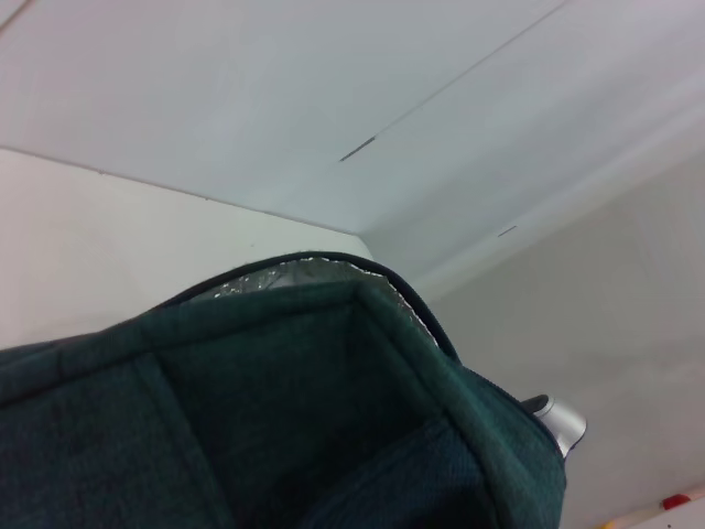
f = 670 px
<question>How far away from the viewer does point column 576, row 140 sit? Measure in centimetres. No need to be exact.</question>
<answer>Point column 576, row 140 is at a depth of 94 cm.</answer>
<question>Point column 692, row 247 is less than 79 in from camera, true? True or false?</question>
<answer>True</answer>
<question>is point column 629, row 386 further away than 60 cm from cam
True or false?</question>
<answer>True</answer>
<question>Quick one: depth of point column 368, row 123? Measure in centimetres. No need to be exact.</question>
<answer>The estimated depth of point column 368, row 123 from the camera is 62 cm.</answer>
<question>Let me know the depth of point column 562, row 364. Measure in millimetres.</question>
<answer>Seen from the camera, point column 562, row 364 lies at a depth of 1455 mm.</answer>
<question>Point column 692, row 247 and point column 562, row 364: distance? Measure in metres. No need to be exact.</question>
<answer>The estimated distance from point column 562, row 364 to point column 692, row 247 is 0.35 m.</answer>
